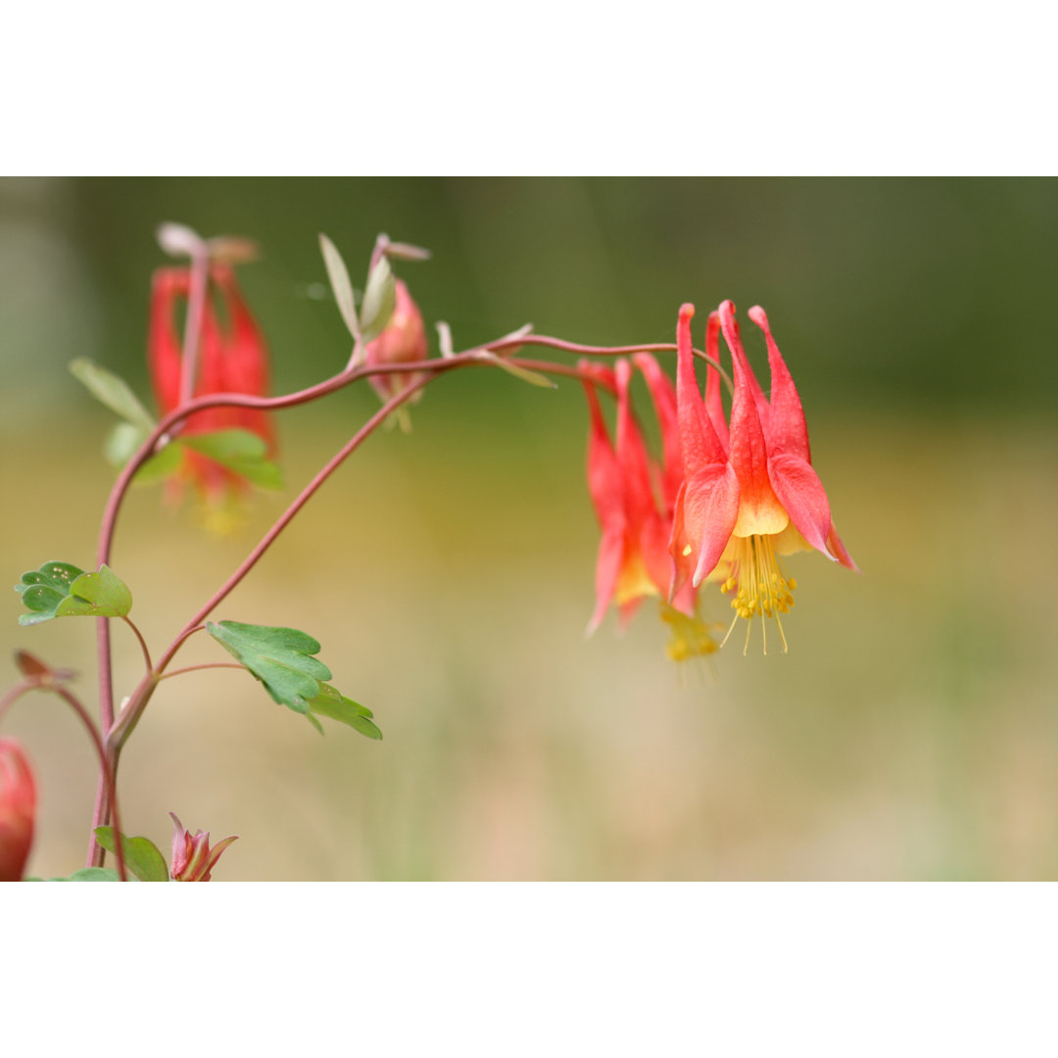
What width must the gripper clear to close on the red flower in background seen at [214, 373]?

approximately 0.019 m

I'm wondering how far the columbine flower seen at [745, 479] is from the red flower in background seen at [214, 373].

approximately 0.114 m

Estimate the pink flower bud seen at [398, 345]'s real width, not how big it looks in the image.

approximately 0.008 m

how long is the thing, the small green leaflet seen at [292, 672]

approximately 0.020 m

Compute the real length of the thin stem seen at [292, 513].

approximately 0.042 m

